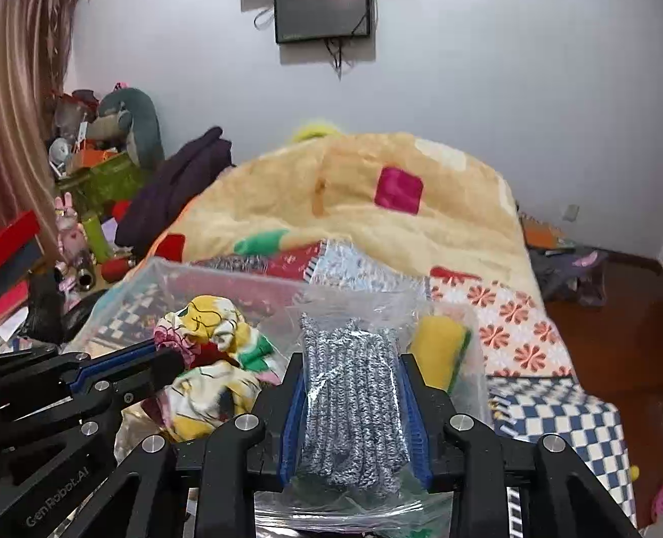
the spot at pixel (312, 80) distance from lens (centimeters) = 118.9
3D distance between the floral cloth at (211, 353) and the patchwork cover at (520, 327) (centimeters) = 34.9
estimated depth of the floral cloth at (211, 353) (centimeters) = 15.0
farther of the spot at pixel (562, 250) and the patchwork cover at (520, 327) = spot at pixel (562, 250)
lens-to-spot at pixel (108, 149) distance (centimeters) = 132.1
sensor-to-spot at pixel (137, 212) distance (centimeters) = 68.9
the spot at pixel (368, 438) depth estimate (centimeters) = 8.8
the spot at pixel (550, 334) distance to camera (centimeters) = 31.4
